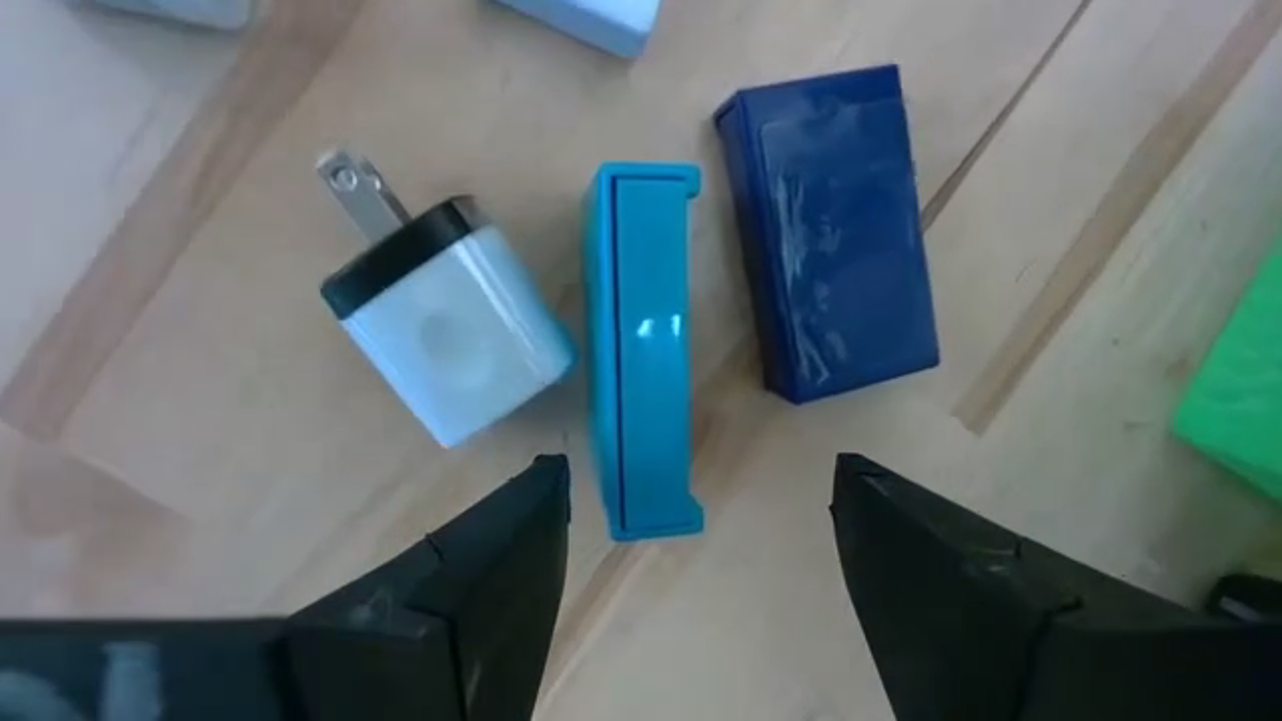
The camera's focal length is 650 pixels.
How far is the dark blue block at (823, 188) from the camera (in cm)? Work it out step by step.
Real span: about 6.0 cm
Edges: (803, 78), (861, 387)
Span in pixels = sqrt((861 - 803)^2 + (387 - 78)^2) = 314 px
Depth = focal length * real span / span in pixels = 650 * 6.0 / 314 = 12.4 cm
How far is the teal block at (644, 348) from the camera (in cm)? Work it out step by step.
Real span: about 6.1 cm
Edges: (642, 162), (647, 539)
Span in pixels = sqrt((647 - 642)^2 + (539 - 162)^2) = 377 px
Depth = focal length * real span / span in pixels = 650 * 6.1 / 377 = 10.5 cm
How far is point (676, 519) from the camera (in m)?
0.109
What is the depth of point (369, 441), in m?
0.131
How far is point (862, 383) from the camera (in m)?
0.131
